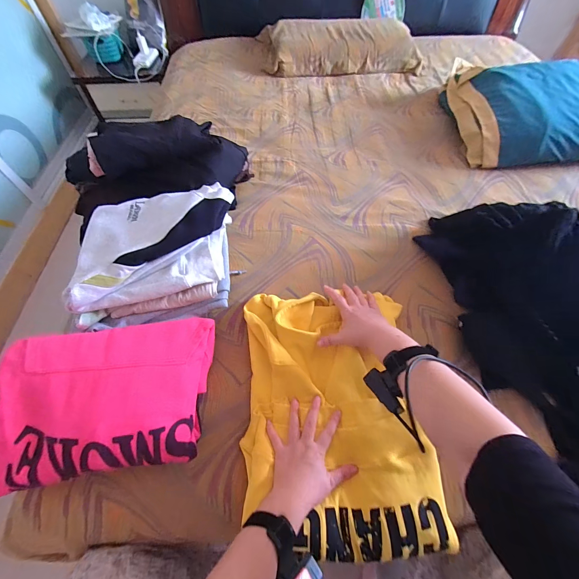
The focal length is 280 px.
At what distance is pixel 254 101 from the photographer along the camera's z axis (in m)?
1.106

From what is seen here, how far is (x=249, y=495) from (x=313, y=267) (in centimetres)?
47.0

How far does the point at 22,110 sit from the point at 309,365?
1821 millimetres

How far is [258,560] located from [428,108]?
4.598 feet

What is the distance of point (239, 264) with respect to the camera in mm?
686

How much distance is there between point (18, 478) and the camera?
41.1 centimetres

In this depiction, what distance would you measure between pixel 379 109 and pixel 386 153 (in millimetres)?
281

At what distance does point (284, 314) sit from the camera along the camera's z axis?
55.6cm

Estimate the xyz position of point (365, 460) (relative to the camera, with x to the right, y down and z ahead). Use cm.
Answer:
(12.0, 27.1, 44.0)

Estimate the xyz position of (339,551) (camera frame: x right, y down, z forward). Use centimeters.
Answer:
(7.1, 37.2, 39.6)

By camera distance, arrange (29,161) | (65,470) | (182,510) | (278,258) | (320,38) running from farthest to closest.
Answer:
(29,161) > (320,38) > (278,258) > (182,510) > (65,470)

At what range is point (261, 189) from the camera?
834 mm

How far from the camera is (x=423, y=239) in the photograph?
72.7cm

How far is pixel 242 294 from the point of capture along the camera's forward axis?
25.18 inches

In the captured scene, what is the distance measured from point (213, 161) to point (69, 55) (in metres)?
1.662

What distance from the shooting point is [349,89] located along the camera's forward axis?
119.1 cm

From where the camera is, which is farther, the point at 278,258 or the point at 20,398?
the point at 278,258

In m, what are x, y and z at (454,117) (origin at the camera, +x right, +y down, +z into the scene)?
(0.606, -0.634, 1.023)

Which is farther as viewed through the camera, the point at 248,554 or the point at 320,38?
the point at 320,38

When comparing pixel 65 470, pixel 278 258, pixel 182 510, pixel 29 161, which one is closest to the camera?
pixel 65 470

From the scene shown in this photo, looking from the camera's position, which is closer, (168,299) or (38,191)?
(168,299)

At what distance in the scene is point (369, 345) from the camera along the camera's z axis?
0.466 meters

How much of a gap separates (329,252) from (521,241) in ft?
1.262
